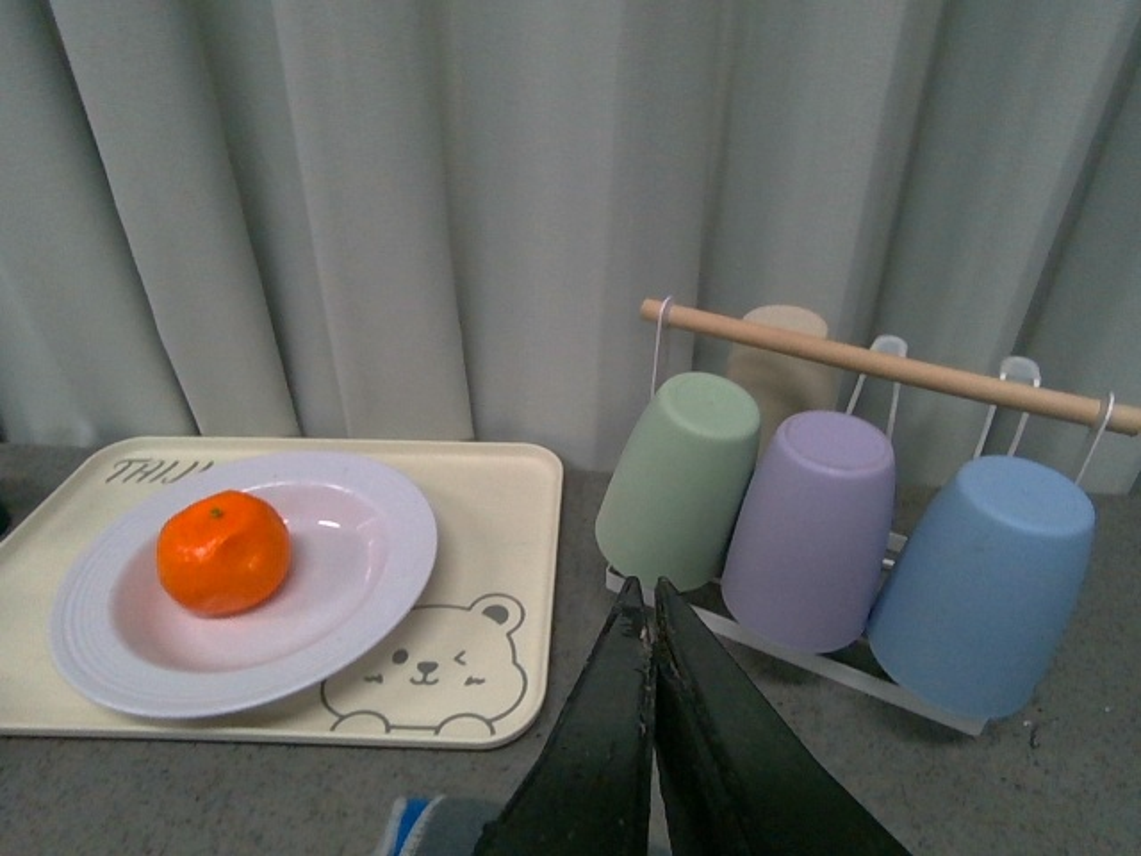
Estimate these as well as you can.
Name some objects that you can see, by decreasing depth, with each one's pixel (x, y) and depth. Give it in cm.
white plate: [364, 537]; 49.1 cm
gray curtain: [339, 218]; 46.0 cm
beige cup: [781, 387]; 41.6 cm
beige bear tray: [467, 667]; 41.3 cm
orange fruit: [227, 551]; 41.3 cm
green cup: [676, 491]; 35.6 cm
cup drying rack: [1017, 387]; 34.0 cm
purple cup: [803, 567]; 33.1 cm
blue cup: [974, 610]; 30.0 cm

